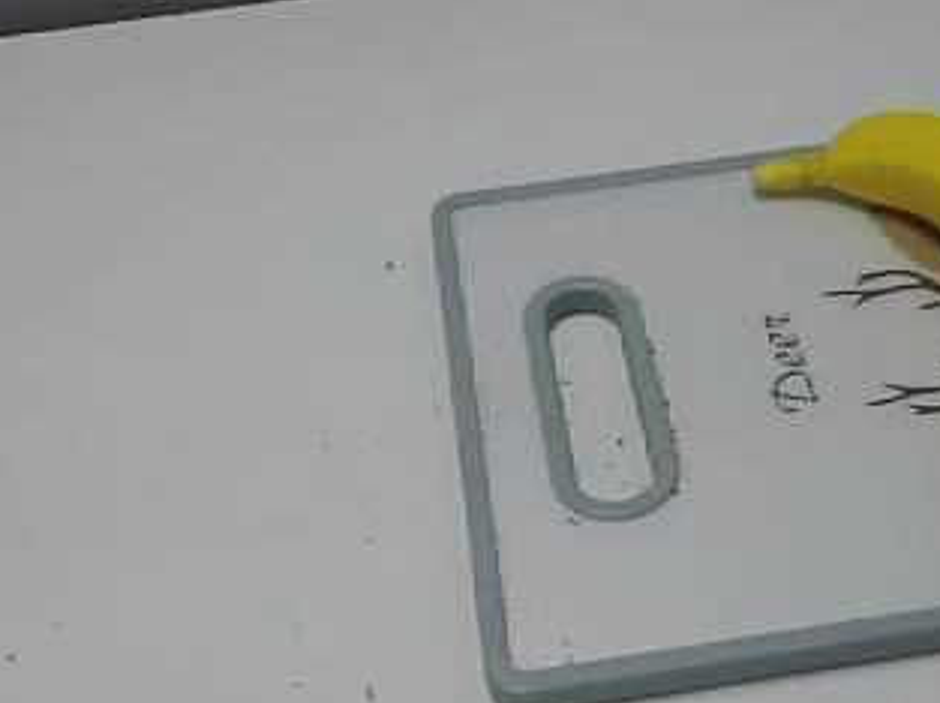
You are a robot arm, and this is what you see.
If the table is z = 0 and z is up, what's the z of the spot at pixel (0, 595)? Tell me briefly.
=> Its height is 0.0 centimeters.
